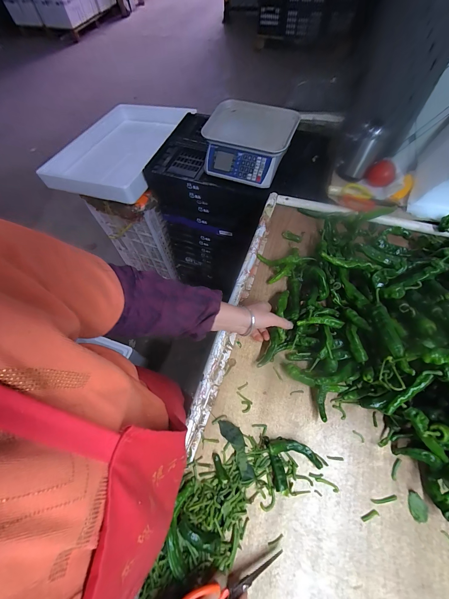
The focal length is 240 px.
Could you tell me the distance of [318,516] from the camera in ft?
1.332

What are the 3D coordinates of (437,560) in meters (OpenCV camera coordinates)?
(0.334, 0.409, 0.379)

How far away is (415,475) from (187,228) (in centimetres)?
101.7

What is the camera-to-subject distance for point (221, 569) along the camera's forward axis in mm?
374

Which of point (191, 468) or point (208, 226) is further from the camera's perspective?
point (208, 226)

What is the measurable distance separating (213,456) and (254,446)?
0.080 meters

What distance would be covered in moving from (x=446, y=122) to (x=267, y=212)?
1.751ft

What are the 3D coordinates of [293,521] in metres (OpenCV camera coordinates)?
(0.115, 0.372, 0.404)

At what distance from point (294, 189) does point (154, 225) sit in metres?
0.638

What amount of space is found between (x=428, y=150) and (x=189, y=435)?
0.985m

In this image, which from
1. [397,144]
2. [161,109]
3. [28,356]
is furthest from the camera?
[161,109]

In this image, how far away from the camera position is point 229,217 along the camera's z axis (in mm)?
951

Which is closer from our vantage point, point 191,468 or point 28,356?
point 28,356

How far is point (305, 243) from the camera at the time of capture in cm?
66.8

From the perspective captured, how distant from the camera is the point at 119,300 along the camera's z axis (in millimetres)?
314

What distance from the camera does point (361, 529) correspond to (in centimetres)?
39.6

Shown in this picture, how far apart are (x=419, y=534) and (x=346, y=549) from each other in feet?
0.403

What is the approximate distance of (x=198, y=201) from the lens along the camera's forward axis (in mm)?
916

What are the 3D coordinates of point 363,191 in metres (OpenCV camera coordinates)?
(0.406, -0.316, 0.706)

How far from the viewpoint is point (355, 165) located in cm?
73.7

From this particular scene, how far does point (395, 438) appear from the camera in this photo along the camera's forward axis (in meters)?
0.445

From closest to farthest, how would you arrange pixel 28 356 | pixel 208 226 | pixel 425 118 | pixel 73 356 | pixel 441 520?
pixel 28 356 → pixel 73 356 → pixel 441 520 → pixel 425 118 → pixel 208 226

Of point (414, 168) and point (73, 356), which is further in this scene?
point (414, 168)
